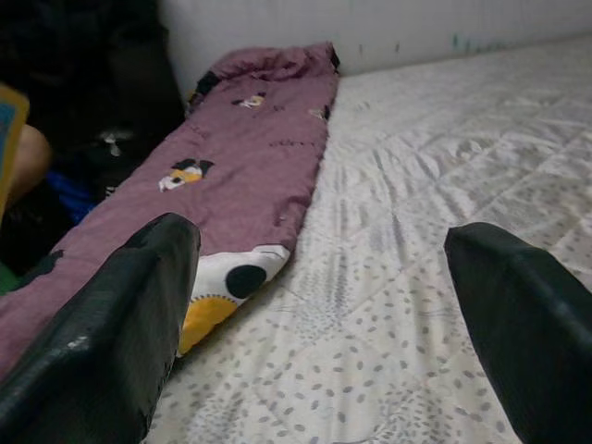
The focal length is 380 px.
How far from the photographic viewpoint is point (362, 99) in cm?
103.1

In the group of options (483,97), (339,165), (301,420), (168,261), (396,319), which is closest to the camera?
(168,261)

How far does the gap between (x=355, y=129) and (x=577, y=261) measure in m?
0.537

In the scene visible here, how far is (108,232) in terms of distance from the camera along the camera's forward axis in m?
0.584

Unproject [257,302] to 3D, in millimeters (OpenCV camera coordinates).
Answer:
(-43, 93, 413)

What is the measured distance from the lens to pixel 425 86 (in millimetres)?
1021

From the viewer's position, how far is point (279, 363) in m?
0.336

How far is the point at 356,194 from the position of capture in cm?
58.3

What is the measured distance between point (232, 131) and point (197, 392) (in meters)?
0.680

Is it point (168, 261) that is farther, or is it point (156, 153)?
point (156, 153)

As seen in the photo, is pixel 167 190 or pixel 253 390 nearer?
pixel 253 390

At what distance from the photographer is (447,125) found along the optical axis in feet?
2.476

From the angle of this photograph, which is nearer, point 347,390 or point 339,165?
point 347,390

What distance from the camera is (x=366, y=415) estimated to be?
0.928 feet

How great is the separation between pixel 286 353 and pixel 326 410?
0.067m

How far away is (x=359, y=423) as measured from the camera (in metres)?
0.279

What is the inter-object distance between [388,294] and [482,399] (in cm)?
12.9

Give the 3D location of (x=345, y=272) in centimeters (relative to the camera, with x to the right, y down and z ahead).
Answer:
(5.6, 6.3, 43.0)

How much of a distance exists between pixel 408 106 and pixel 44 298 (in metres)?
0.826

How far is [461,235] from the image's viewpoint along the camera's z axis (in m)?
0.096

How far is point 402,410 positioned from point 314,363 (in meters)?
0.081

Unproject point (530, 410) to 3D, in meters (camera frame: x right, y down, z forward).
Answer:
(0.044, 0.036, 0.070)

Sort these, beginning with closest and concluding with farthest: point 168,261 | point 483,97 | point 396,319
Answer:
point 168,261 → point 396,319 → point 483,97
